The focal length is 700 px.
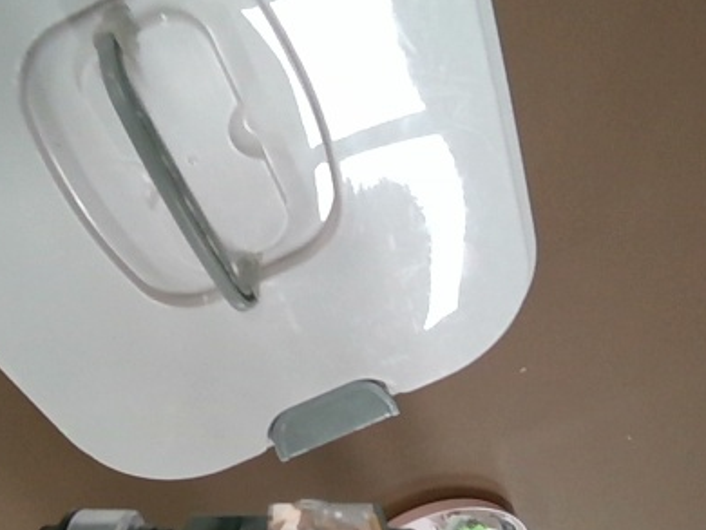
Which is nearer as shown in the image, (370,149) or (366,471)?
(370,149)

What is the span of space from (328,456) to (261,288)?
32.2cm

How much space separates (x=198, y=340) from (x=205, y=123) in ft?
0.321

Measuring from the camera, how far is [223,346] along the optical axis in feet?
1.001

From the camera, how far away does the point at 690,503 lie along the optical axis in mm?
760

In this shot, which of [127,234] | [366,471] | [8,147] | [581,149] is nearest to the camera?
[8,147]

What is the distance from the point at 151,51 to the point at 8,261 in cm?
9.9

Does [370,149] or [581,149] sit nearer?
[370,149]

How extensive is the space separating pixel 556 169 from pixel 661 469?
38.4 cm

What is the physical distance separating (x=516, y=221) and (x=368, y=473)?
36.1 cm

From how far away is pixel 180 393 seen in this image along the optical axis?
0.313 meters

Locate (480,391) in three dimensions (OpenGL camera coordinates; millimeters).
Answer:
(103, -105, -585)

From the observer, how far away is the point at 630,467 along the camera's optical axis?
69.6 centimetres

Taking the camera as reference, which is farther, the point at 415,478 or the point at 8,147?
the point at 415,478

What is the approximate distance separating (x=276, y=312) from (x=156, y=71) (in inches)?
4.46

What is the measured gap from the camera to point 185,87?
0.799 feet

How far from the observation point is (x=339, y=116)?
0.265m

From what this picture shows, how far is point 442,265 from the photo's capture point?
1.024 ft

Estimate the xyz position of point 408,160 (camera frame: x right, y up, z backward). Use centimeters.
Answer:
(2.1, 4.0, -28.1)

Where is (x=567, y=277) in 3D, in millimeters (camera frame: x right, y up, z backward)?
(157, -10, -542)

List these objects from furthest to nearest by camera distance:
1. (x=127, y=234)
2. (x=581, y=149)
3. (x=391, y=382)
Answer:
(x=581, y=149)
(x=391, y=382)
(x=127, y=234)

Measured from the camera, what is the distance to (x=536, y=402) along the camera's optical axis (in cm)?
61.0

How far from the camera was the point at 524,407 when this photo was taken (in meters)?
0.610
